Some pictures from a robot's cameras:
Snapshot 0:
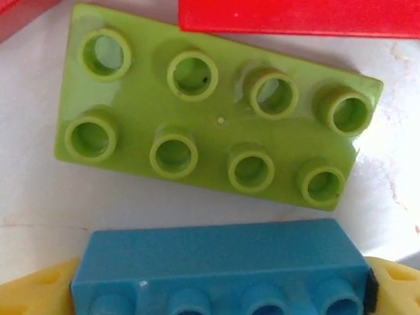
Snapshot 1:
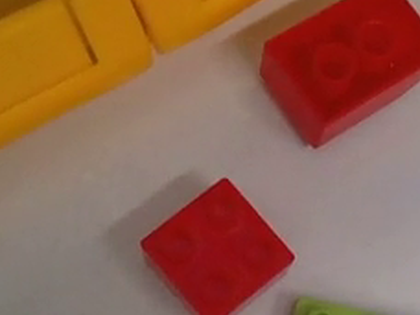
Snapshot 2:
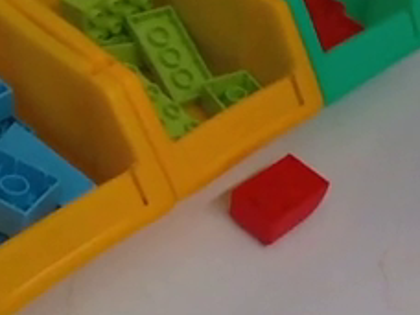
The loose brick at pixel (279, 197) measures 5.2 cm across.
